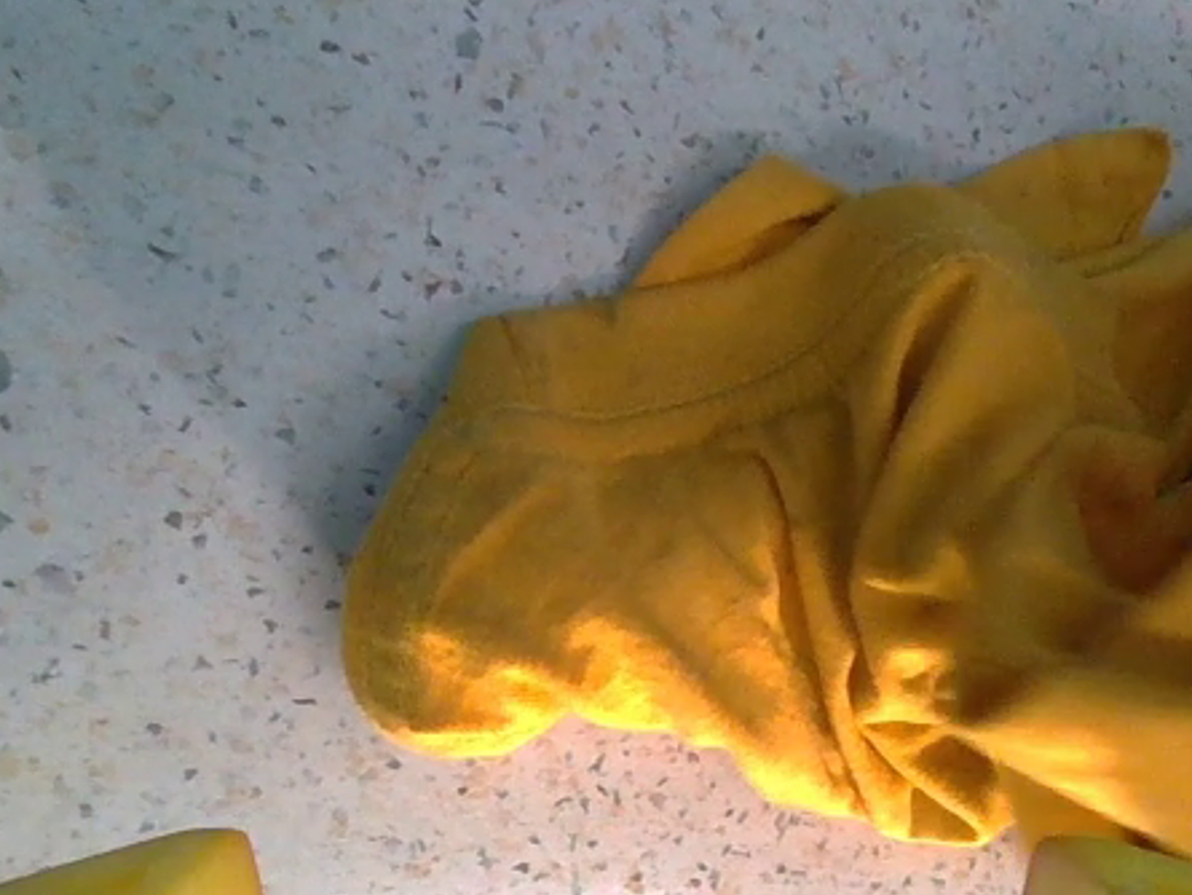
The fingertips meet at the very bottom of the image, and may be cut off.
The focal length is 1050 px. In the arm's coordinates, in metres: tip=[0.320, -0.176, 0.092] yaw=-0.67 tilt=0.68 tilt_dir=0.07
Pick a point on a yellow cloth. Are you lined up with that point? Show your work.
Yellow cloth: pixel (871, 507)
Spot straight below the gripper: (427, 747)
Gap right in the image: about 0.072 m
Gap up in the image: about 0.032 m
Image right, in the arm's axes = (cos(yaw), sin(yaw)) = (cos(-0.67), sin(-0.67)) = (0.784, -0.621)
Image up, in the arm's axes = (-sin(yaw), cos(yaw)) = (0.621, 0.784)
Move = gap right * image right + gap up * image up = 0.072 * (0.784, -0.621) + 0.032 * (0.621, 0.784) = (0.076, -0.020) m
New position = tip + move = (0.320, -0.176) + (0.076, -0.020) = (0.396, -0.196) m
Distance to move = sqrt(0.076^2 + (-0.020)^2) = 0.079 m
Lined up (within 0.02 m)? 0.079 >= 0.02, so no
